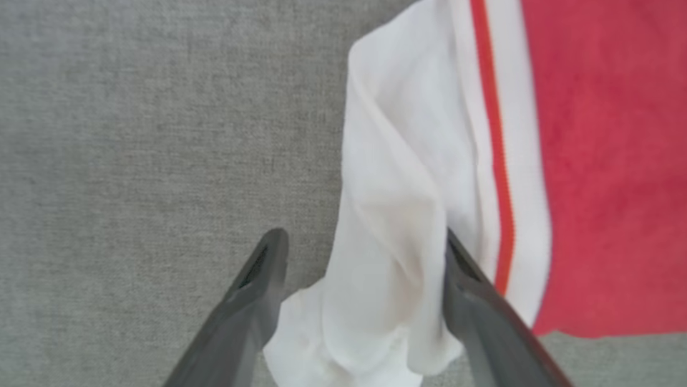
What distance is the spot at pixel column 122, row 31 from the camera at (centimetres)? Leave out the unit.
10.2
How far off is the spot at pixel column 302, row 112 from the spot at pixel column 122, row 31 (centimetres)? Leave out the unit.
5.7
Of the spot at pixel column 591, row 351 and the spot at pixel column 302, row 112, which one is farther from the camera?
spot at pixel column 591, row 351
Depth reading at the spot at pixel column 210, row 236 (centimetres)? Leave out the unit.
11.6
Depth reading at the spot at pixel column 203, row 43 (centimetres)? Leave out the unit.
10.2
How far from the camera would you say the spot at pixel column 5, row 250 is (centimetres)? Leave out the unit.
11.8
